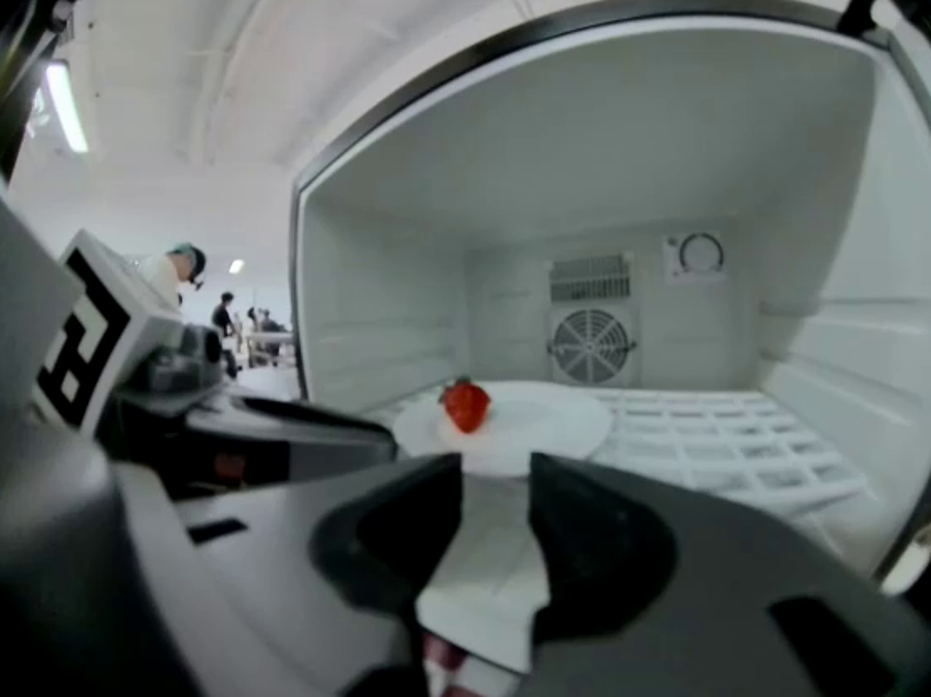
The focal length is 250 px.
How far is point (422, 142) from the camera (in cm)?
12.1
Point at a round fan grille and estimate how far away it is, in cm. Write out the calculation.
Location: (587, 346)
Endpoints: (563, 318), (619, 374)
Span in pixels = √((619 - 563)² + (374 - 318)²) = 79 px
Real span ≈ 8.5 cm
Distance = focal length · real span / span in pixels = 250 · 8.5 / 79 = 26.9 cm
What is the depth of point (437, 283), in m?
0.29
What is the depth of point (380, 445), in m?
0.12
